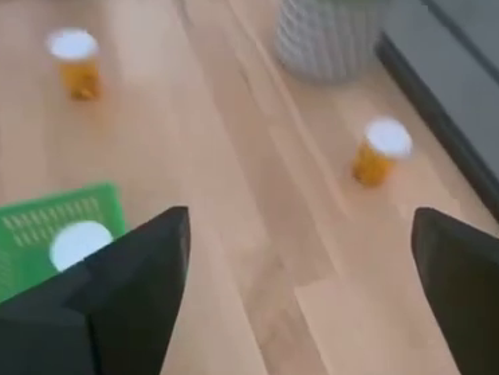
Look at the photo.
Input: To put the white cap at 388,139 where the slatted green plastic basket at 16,229 is, should it go right or left in the photo?
Output: Left
Input: quick one: in the image, would the slatted green plastic basket at 16,229 go down or up to get to the white cap at 388,139?
Output: Up
